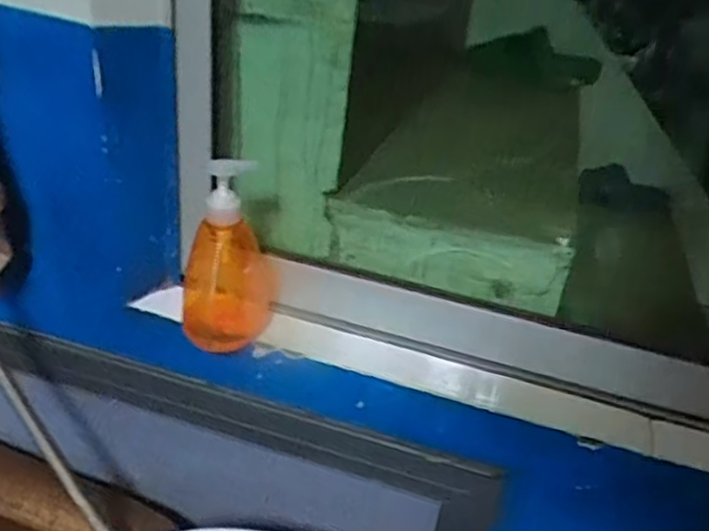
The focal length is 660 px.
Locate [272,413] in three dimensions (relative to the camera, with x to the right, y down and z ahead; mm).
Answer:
(-82, 147, 656)

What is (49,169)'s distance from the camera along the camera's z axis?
0.619m

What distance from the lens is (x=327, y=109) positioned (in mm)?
645

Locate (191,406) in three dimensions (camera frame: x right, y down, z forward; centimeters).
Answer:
(-16.9, 14.6, 68.1)

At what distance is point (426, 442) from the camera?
2.022ft

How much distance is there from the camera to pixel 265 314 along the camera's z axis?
0.680 meters

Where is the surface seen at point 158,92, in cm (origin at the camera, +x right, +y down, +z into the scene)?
(-17.9, -15.9, 60.5)

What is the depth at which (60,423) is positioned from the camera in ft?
2.487

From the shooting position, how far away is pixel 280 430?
654mm

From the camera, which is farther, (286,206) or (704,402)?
(286,206)

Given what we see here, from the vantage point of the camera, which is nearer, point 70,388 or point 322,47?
point 322,47

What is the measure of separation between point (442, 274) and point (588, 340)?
158 mm

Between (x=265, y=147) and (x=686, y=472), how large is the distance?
19.36 inches

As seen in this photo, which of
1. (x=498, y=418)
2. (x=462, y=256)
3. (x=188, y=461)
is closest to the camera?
(x=498, y=418)

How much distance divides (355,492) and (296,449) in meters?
0.073

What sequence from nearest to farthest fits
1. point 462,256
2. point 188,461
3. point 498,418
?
point 498,418 → point 462,256 → point 188,461

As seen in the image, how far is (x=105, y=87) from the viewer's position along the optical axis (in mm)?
572

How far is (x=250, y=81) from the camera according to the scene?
2.122 ft

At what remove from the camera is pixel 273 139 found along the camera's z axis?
67.1 centimetres

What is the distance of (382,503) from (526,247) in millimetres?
287

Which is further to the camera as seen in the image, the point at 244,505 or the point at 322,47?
the point at 244,505

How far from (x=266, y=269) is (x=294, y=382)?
116 millimetres

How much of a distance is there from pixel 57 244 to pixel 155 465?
276 millimetres
